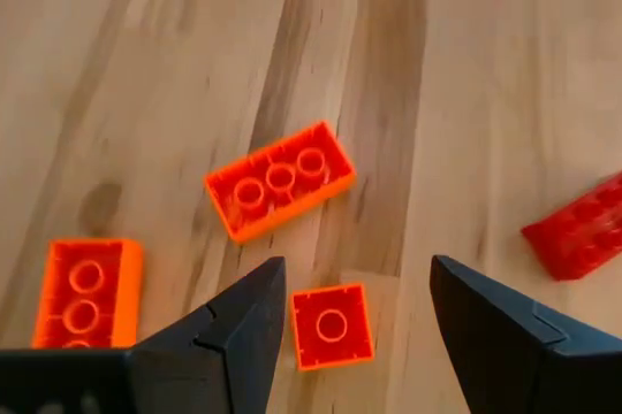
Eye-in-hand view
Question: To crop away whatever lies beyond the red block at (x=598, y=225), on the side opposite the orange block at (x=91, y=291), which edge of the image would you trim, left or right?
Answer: right

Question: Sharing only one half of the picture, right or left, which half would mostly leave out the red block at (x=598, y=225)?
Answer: left

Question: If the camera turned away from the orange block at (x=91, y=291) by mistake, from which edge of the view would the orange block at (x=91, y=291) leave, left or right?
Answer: left

